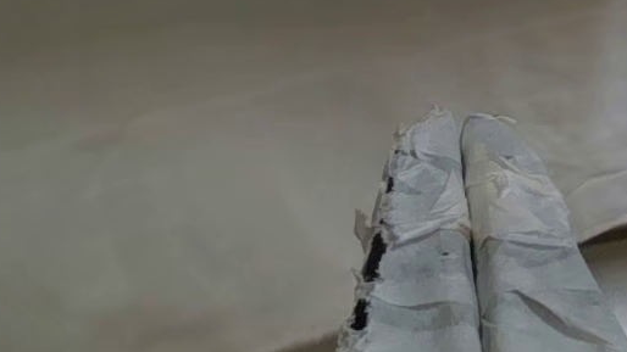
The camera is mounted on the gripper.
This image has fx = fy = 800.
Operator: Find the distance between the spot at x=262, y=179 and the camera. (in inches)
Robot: 16.2in
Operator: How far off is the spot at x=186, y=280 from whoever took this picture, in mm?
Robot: 424mm
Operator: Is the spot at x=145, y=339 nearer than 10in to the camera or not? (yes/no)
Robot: no
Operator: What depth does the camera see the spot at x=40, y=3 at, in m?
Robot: 0.373m
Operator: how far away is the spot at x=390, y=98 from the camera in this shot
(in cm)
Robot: 41.1cm
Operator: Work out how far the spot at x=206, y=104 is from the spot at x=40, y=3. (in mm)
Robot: 85mm
